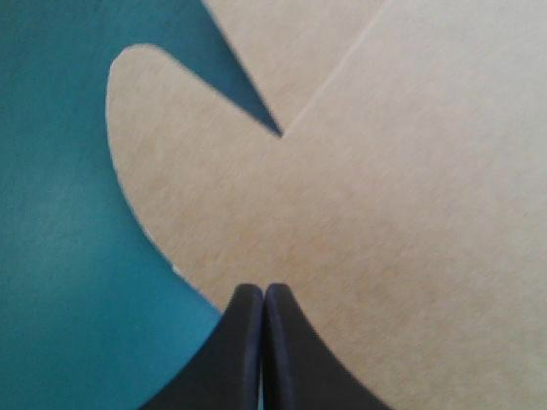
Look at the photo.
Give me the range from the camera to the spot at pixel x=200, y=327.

25.9 centimetres

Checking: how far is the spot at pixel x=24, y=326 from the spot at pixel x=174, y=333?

9.0 centimetres

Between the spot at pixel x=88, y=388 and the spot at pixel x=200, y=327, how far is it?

7.2 centimetres

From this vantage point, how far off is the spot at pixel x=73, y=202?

27.6 centimetres

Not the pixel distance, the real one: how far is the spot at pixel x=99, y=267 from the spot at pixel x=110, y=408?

7.6 centimetres

